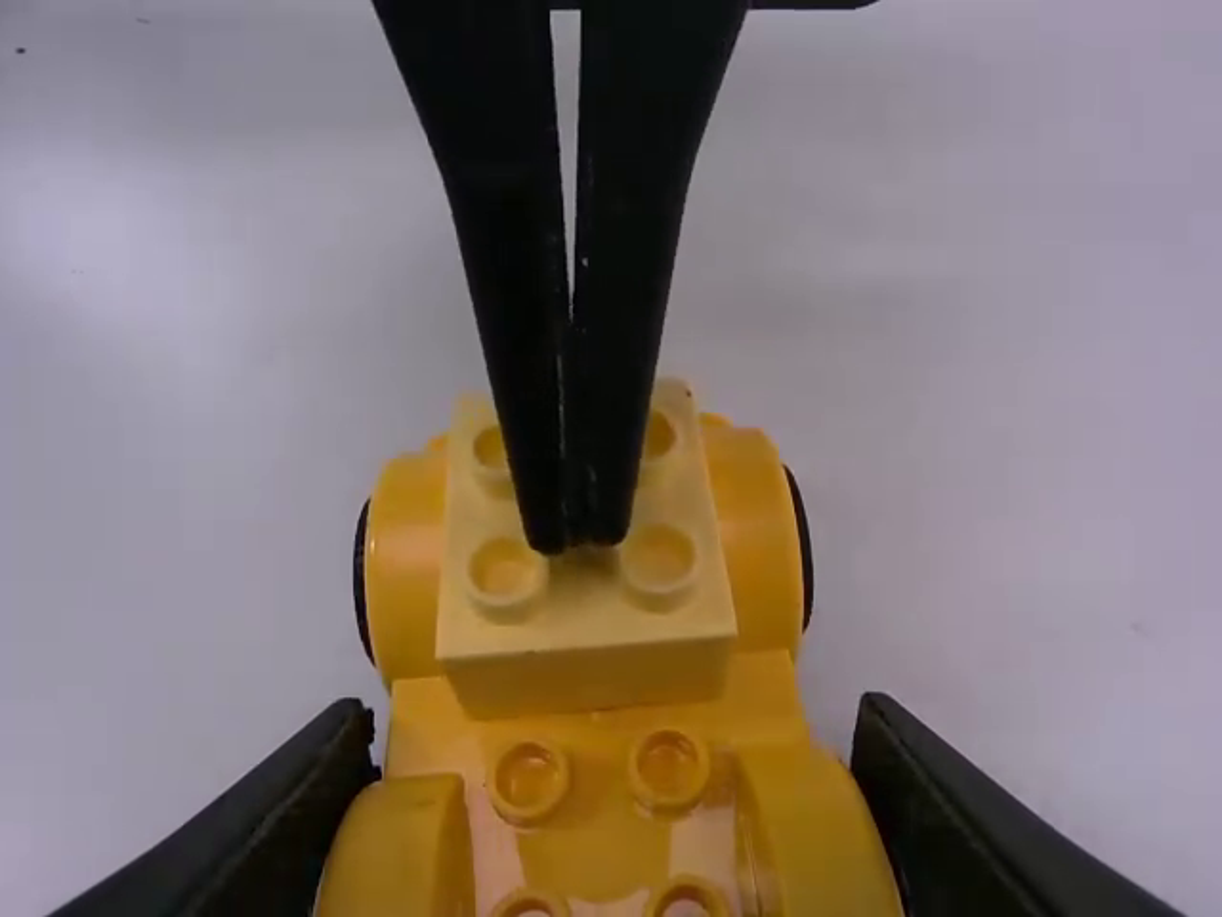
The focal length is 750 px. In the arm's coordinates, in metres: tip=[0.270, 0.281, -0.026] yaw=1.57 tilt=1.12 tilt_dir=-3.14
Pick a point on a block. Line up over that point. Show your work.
Block: at (625, 625)
Going straight down, the gripper lands at: (618, 742)
Offset right in the picture ≈ 0.001 m
Offset up in the picture ≈ 0.003 m
Picture right, in the arm's axes = (cos(yaw), sin(yaw)) = (cos(1.57), sin(1.57)) = (0.001, 1.000)
Picture up, in the arm's axes = (-sin(yaw), cos(yaw)) = (-1.000, 0.001)
Move = offset right · picture right + offset up · picture up = 0.001 · (0.001, 1.000) + 0.003 · (-1.000, 0.001) = (-0.003, 0.001) m
New position = tip + move = (0.270, 0.281) + (-0.003, 0.001) = (0.267, 0.282) m
Length of the move = √((-0.003)² + 0.001²) = 0.003 m
Lined up to begin with (within 0.02 m)? 0.003 < 0.02, so yes
